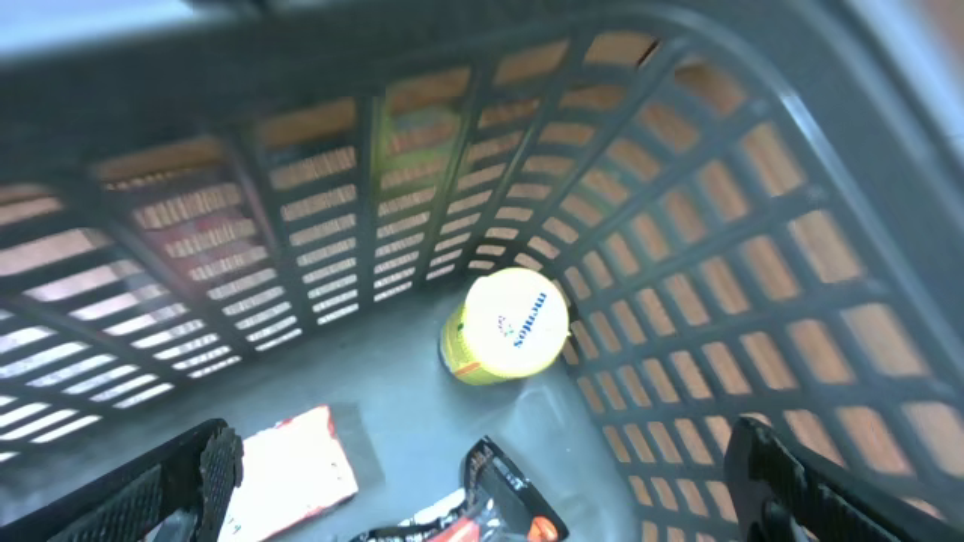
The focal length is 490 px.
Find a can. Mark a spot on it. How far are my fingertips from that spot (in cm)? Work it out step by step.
Where the fingertips would meet: pixel (477, 445), depth: about 9.5 cm
Can: pixel (506, 328), depth: about 25.1 cm
Ahead = object depth - fingertip depth = 25.1 - 9.5 = 15.6 cm
Right of the fingertips: about 1.3 cm
Down from the fingertips: about -0.5 cm
Total distance = sqrt(ahead^2 + right^2 + down^2) = sqrt(15.6^2 + 1.3^2 + (-0.5)^2) = 15.7 cm
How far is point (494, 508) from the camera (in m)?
0.297
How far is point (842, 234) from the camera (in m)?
0.152
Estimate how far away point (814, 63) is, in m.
0.146
